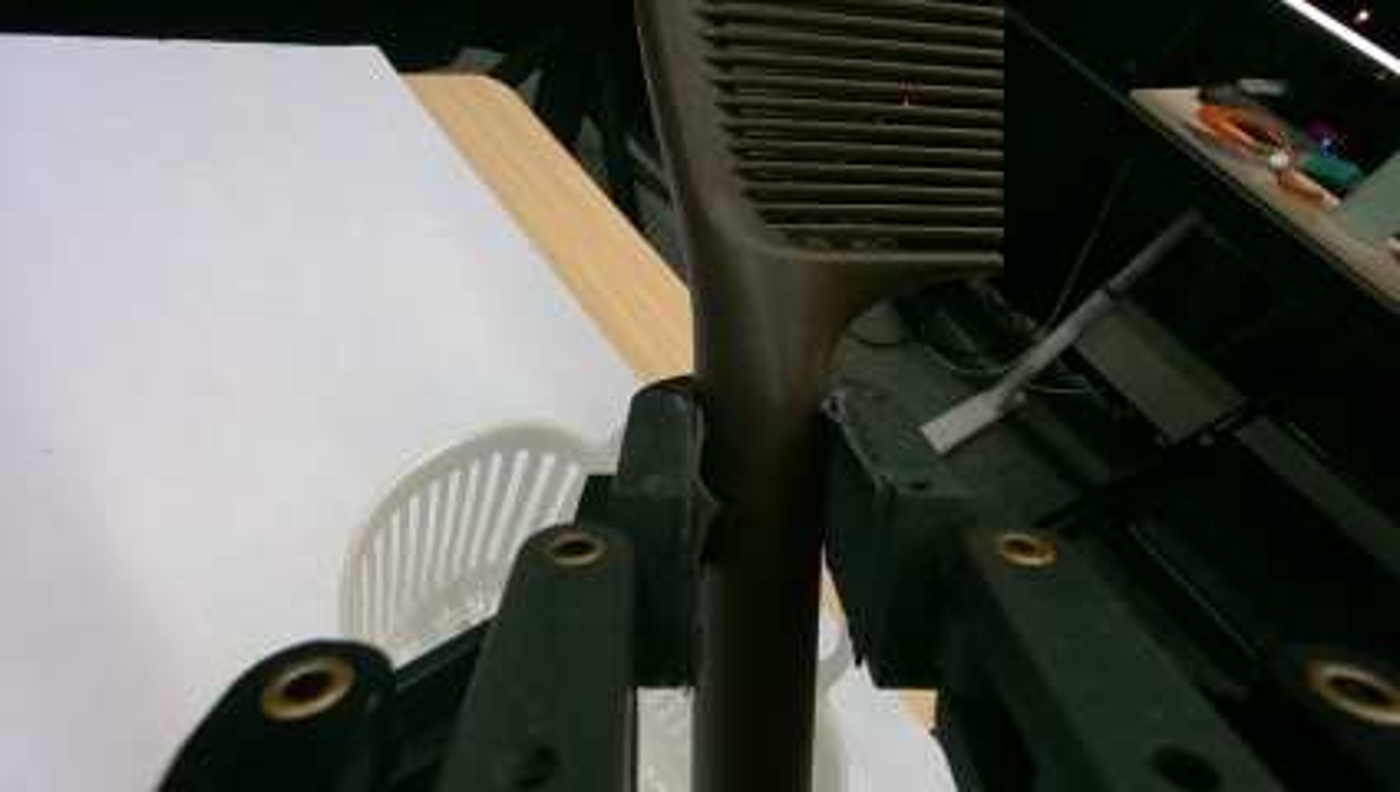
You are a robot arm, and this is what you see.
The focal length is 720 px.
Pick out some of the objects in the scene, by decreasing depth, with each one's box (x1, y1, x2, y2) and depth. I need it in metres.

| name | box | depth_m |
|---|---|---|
| orange cable | [1195, 102, 1324, 205] | 0.983 |
| white plastic basket | [340, 422, 852, 792] | 0.229 |

